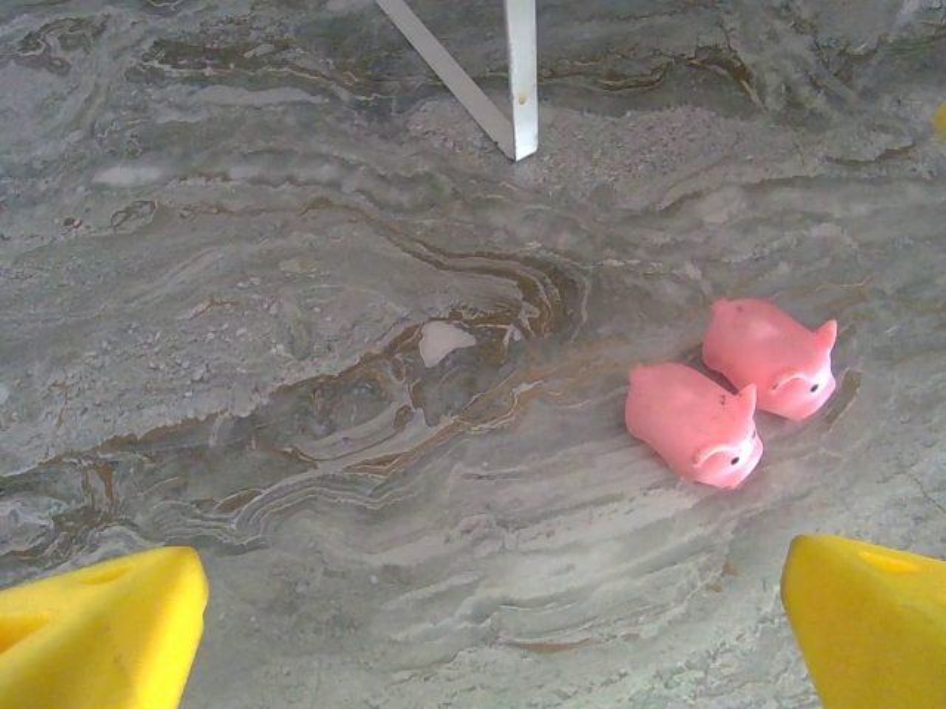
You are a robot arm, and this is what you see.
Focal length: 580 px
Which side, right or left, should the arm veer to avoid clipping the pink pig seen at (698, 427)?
left

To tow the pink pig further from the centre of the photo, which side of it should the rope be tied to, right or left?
right

